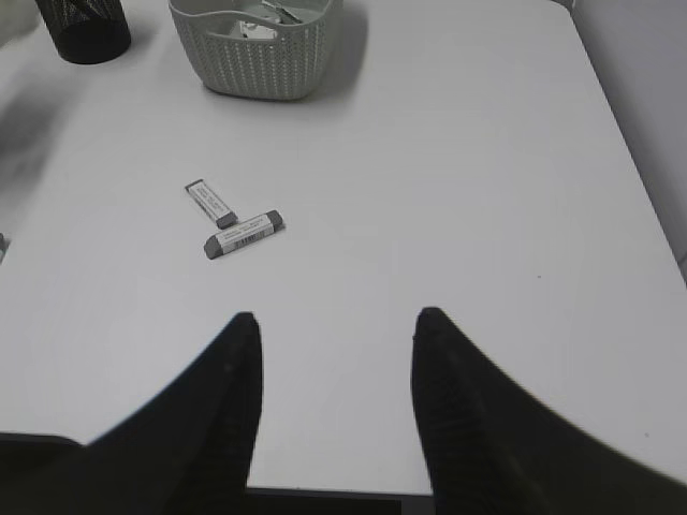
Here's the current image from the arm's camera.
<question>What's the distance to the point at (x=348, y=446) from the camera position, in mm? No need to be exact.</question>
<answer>326 millimetres</answer>
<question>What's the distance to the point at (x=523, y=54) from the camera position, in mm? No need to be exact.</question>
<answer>593 millimetres</answer>
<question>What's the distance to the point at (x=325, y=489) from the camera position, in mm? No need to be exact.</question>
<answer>311 millimetres</answer>
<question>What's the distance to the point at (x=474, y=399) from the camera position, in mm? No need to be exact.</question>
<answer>81 millimetres</answer>
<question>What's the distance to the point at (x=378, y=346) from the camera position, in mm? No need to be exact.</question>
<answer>368 millimetres</answer>
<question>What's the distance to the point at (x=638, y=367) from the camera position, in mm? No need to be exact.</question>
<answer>363 millimetres</answer>
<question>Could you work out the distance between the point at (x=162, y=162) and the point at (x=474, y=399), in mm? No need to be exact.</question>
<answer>442 millimetres</answer>
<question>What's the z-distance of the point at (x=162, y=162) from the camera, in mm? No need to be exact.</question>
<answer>473 millimetres</answer>
